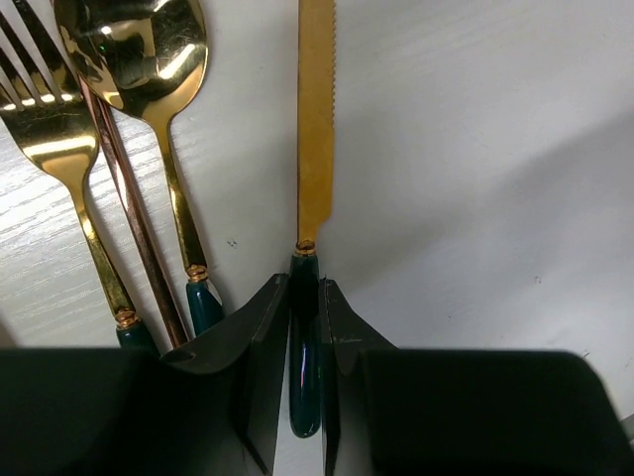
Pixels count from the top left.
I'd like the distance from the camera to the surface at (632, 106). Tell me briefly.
Roughly 0.168 m from the viewpoint.
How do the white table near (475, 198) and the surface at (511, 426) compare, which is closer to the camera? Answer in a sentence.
I'd say the surface at (511, 426).
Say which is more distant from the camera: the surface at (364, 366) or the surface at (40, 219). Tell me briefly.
the surface at (40, 219)
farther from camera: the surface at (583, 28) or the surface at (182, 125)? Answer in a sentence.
The surface at (583, 28) is further away.
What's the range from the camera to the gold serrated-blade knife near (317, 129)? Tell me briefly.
Looks like 0.138 m.
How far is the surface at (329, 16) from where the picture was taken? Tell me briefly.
Somewhere near 0.130 m.
